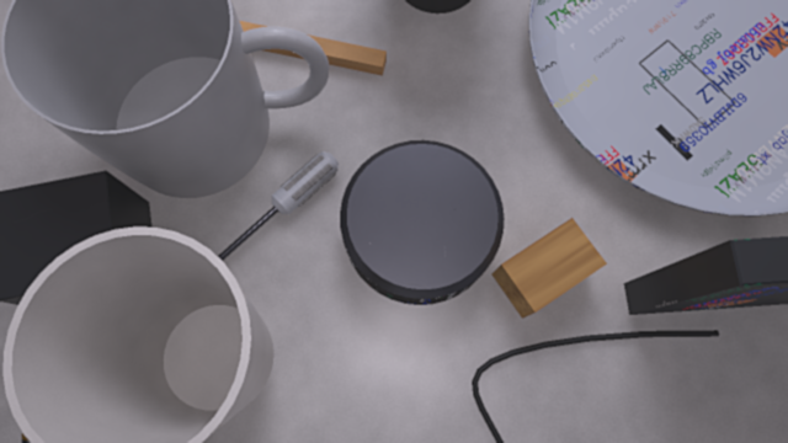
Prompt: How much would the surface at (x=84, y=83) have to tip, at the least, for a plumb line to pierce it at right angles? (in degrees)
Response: 87

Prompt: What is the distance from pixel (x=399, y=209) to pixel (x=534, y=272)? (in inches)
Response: 3

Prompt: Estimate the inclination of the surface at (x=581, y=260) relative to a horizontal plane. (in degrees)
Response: 0

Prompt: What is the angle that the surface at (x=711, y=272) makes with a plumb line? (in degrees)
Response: 0

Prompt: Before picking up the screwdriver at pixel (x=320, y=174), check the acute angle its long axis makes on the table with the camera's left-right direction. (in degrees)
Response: 44

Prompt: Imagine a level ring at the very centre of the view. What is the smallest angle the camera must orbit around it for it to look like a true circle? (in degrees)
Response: 15

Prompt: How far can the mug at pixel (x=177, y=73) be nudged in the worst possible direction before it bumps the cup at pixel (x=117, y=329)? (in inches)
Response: 2

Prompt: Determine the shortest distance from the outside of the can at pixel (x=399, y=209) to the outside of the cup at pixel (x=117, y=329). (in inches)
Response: 2

